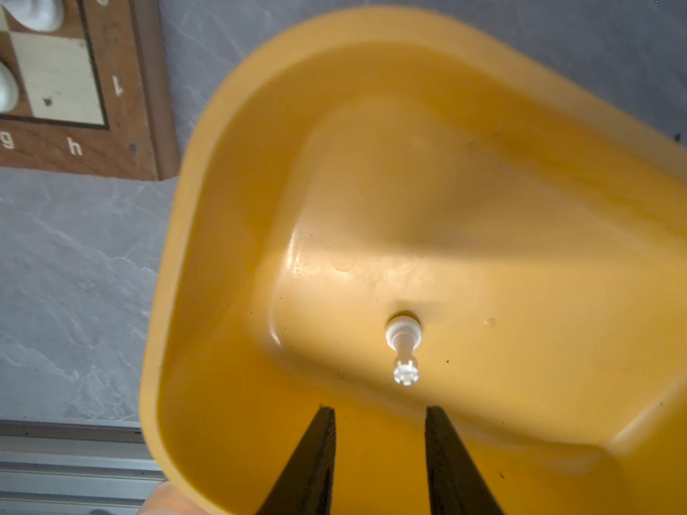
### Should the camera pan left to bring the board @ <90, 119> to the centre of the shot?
yes

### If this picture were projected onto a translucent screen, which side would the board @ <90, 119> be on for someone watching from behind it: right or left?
right

